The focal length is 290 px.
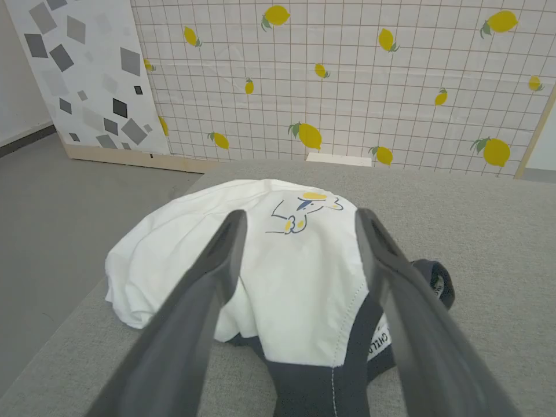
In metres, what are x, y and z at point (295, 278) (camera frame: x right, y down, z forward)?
(0.012, 0.049, 0.201)

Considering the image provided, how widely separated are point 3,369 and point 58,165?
0.988 meters

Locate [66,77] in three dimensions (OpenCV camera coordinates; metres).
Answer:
(-0.806, -0.499, 1.066)

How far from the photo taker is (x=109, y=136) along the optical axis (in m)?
1.193

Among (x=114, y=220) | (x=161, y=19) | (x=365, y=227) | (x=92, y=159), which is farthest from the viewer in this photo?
(x=92, y=159)

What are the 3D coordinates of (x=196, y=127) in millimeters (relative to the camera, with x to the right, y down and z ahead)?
(-306, -304, 1064)

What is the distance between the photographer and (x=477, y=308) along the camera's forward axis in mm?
233

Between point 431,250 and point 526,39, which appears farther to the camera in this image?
point 526,39

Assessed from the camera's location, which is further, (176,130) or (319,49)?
(176,130)

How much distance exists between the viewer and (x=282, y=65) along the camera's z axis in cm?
85.9

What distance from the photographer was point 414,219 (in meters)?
0.333

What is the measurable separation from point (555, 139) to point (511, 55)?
1.534ft

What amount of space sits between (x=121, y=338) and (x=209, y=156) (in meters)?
0.943

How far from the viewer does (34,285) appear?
30.76 inches

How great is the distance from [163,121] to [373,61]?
0.776 metres

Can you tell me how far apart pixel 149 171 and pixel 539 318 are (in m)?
1.302

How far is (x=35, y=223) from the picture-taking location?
3.255ft

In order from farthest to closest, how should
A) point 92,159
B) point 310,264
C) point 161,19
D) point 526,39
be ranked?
point 92,159
point 161,19
point 526,39
point 310,264

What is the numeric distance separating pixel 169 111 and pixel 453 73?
939 millimetres

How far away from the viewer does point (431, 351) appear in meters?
0.069

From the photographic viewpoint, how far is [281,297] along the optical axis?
0.196 m

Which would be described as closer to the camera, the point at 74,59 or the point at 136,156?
the point at 74,59

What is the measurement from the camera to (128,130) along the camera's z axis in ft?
3.757
